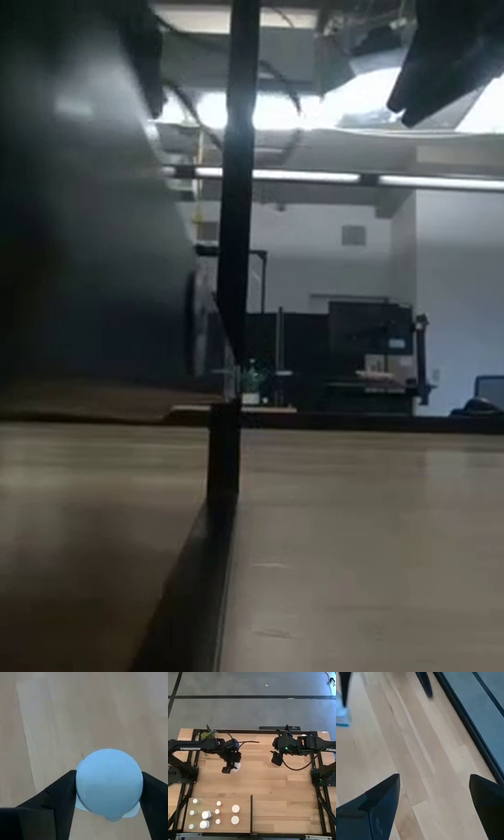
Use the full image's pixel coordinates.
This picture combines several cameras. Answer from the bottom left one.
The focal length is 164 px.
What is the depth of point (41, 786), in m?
0.23
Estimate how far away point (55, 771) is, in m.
0.23
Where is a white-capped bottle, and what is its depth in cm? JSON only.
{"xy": [109, 786], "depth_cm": 9.3}
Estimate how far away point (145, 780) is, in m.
0.09
